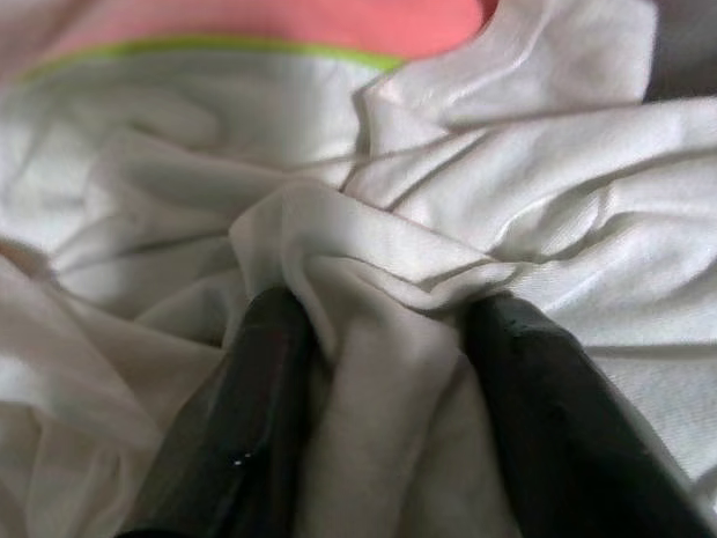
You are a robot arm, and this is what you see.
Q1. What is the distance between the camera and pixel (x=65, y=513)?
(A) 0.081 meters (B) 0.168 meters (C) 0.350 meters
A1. (A)

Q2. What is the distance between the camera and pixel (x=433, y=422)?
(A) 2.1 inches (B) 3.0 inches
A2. (B)

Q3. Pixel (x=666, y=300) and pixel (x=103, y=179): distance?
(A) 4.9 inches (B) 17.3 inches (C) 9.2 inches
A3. (A)

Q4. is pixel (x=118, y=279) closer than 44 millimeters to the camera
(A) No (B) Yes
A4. (A)

